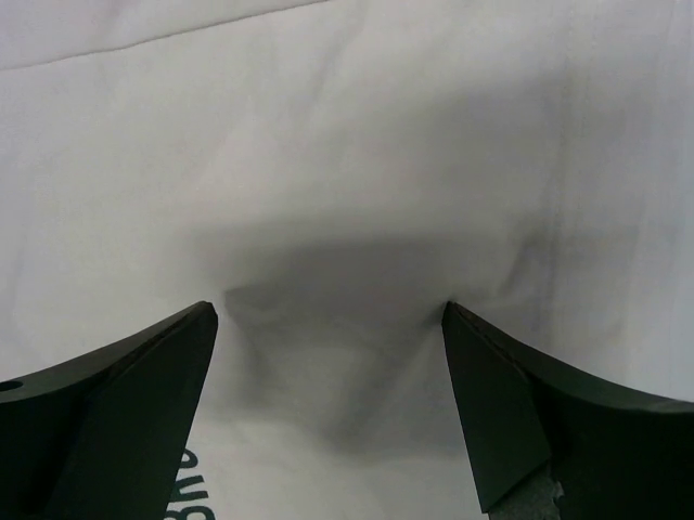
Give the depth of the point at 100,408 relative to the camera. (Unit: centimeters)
7.9 cm from the camera.
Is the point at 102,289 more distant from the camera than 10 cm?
Yep
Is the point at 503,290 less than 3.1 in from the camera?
Nope
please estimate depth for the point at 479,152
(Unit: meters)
Maybe 0.129 m.
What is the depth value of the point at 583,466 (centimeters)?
It's 6.3 cm away.
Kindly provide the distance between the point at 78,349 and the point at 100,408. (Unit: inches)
I'd say 4.6 in.
